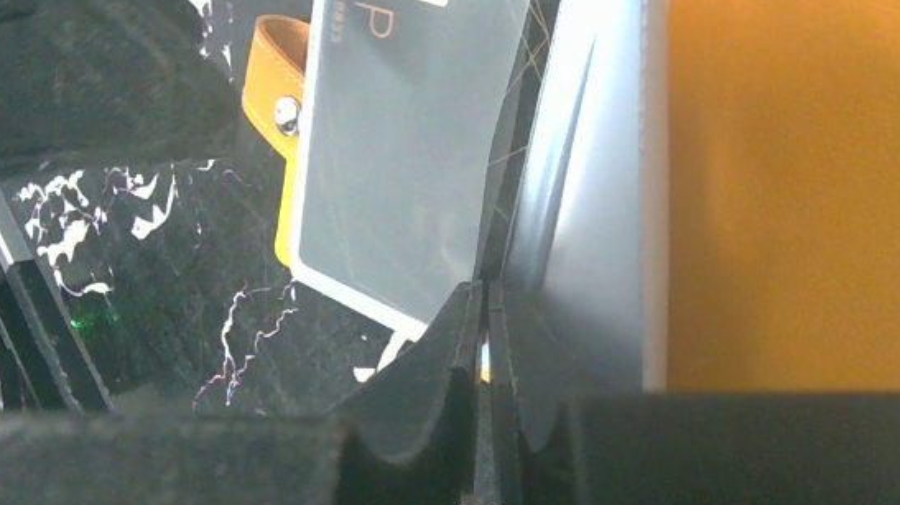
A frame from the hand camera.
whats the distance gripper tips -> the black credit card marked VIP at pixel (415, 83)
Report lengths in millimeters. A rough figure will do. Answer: about 47 mm
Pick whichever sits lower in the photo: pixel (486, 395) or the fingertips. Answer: pixel (486, 395)
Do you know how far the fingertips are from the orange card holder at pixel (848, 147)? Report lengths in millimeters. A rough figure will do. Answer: about 81 mm
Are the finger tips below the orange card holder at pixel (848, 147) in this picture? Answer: yes
